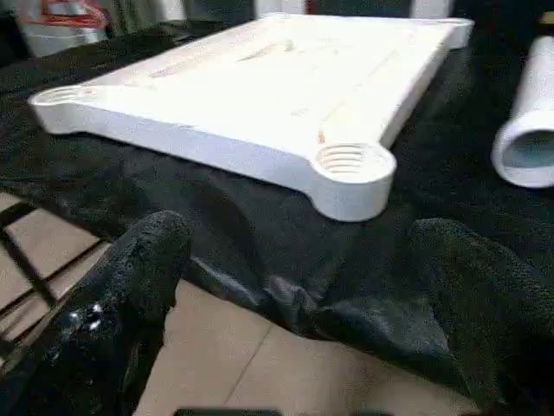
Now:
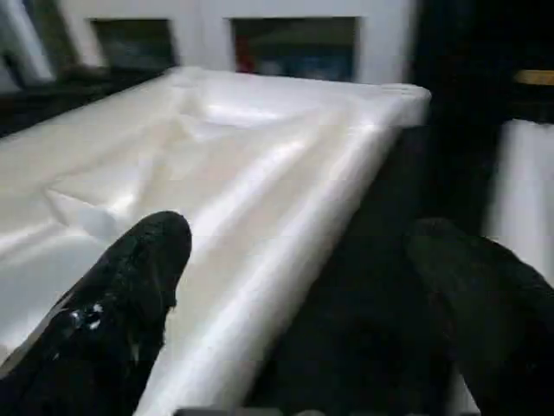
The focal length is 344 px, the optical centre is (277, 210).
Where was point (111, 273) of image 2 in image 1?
on the gripper
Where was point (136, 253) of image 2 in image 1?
on the gripper
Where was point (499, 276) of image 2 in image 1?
on the gripper
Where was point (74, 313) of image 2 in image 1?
on the gripper
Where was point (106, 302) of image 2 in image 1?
on the gripper
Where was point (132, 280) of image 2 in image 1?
on the gripper
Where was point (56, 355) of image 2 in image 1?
on the gripper
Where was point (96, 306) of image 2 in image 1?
on the gripper
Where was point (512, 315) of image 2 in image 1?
on the gripper
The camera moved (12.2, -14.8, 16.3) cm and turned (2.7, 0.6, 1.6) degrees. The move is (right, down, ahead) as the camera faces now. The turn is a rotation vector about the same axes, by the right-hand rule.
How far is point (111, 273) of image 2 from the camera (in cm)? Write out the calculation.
In image 1: it moves with the camera, so can't triangulate
Estimated depth ≈ 6.9 cm
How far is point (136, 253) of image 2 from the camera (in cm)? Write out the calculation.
In image 1: it moves with the camera, so can't triangulate
Estimated depth ≈ 7.5 cm
